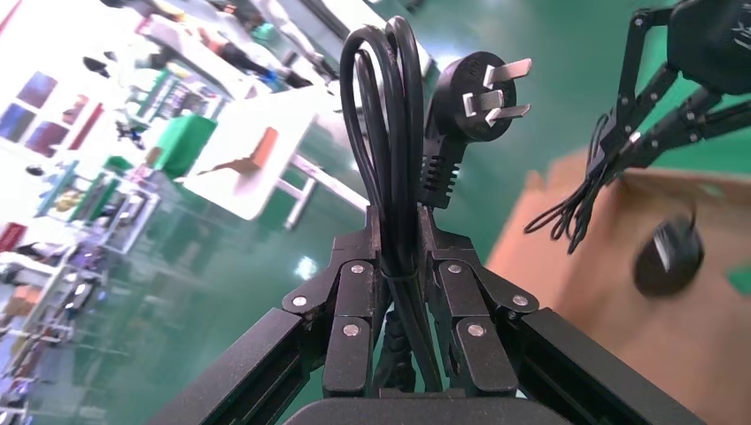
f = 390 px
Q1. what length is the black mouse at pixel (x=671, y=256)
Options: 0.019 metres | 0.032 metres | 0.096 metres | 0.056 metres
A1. 0.096 metres

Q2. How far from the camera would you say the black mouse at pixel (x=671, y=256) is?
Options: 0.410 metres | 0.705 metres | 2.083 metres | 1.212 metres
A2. 0.410 metres

